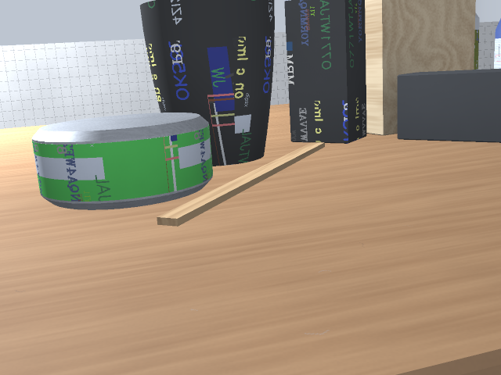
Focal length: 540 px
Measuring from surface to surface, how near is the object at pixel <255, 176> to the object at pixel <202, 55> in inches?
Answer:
0.7 in
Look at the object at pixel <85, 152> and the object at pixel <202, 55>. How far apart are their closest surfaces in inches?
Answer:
0.5 in
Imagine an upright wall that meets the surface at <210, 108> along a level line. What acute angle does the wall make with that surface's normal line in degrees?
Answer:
81°
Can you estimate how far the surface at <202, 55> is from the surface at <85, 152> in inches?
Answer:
4.0 in
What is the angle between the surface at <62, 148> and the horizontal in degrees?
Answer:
89°
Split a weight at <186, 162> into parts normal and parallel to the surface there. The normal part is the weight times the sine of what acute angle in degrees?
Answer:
0°
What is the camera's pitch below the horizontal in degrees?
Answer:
13°
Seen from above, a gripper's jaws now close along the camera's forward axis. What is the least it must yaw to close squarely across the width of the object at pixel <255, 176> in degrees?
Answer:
65°
